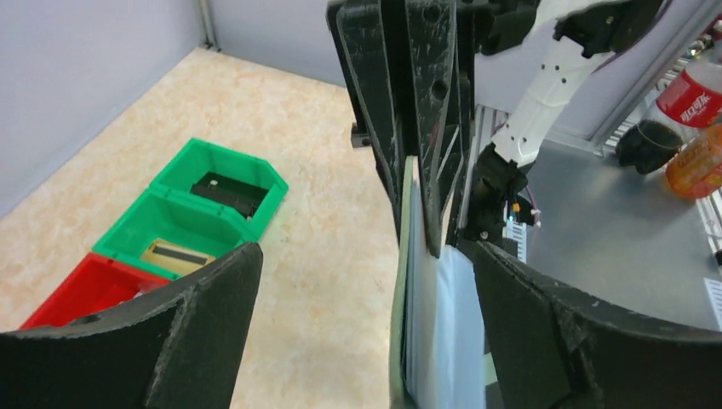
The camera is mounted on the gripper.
[request] Estimate depth: point (310, 261).
[reply] Roughly 610 millimetres
[request] How far from the camera would you say point (65, 233) is?
[reply] Roughly 585 millimetres
[request] What's the depth to point (279, 122)?
[reply] Roughly 800 millimetres
[request] Is point (656, 169) nearer the camera than point (84, 128) is?
[reply] No
